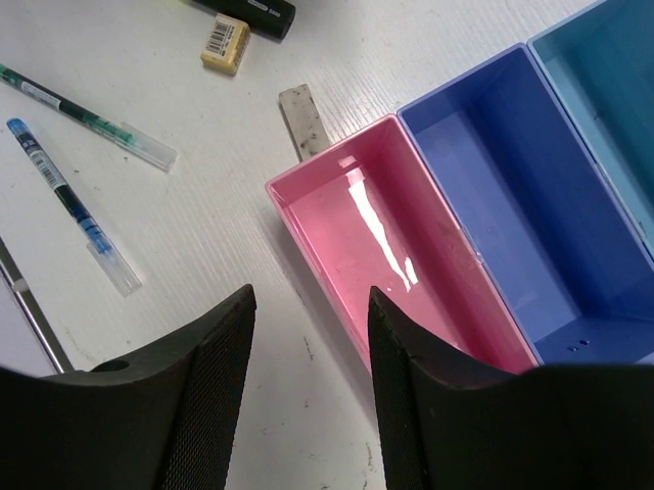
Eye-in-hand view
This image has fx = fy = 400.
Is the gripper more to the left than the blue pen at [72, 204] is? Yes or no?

No.

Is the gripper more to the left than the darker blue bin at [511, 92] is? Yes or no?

Yes.

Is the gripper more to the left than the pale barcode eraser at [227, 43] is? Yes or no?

No.

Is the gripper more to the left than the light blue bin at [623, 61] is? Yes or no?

Yes.

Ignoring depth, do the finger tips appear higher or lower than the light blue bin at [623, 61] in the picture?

Lower.

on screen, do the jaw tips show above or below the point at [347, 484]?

Above.

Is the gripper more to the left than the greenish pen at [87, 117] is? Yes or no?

No.

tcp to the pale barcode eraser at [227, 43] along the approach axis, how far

7.4 in.

